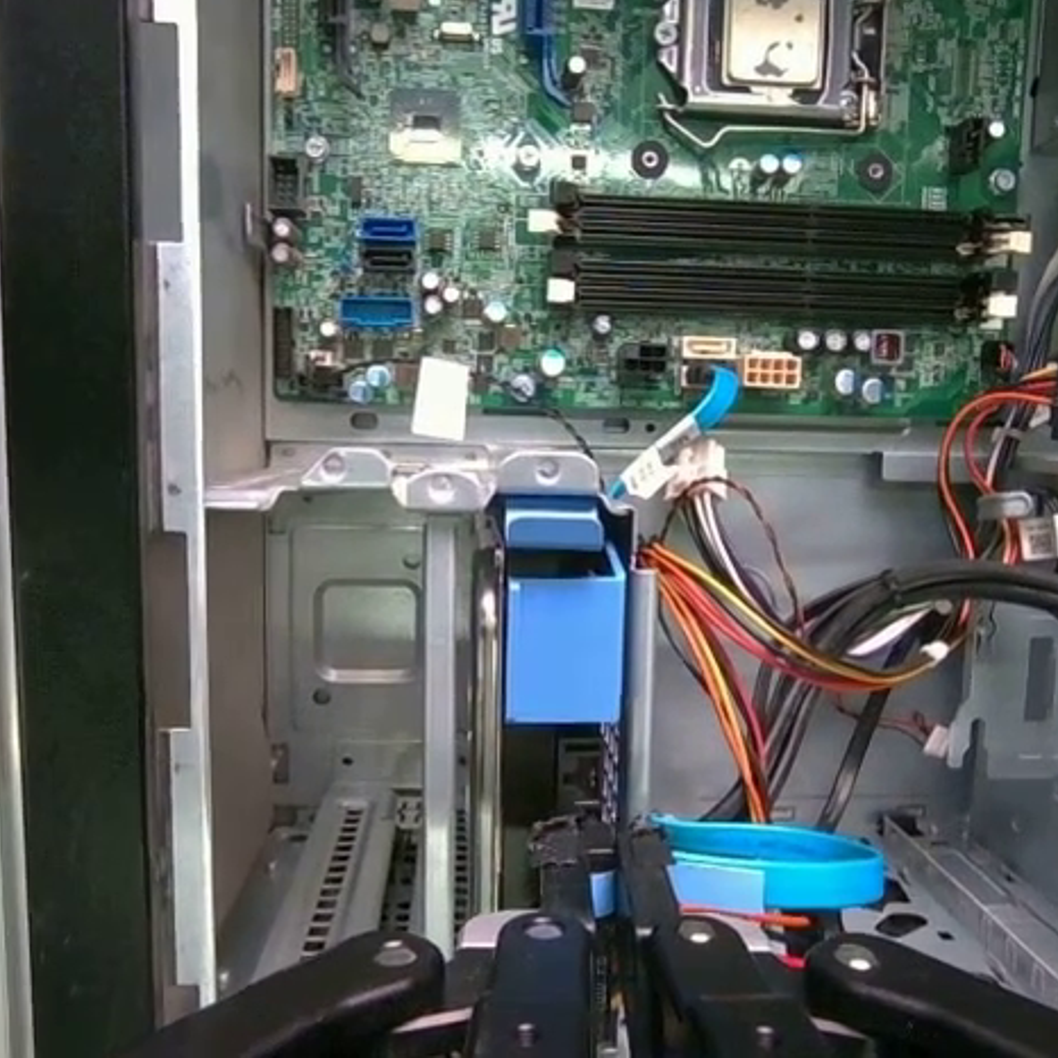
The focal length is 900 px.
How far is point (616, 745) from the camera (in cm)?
17.0
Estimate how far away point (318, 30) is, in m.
0.28
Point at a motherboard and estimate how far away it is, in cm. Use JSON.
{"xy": [595, 185], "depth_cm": 29.0}
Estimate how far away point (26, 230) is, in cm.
13.0
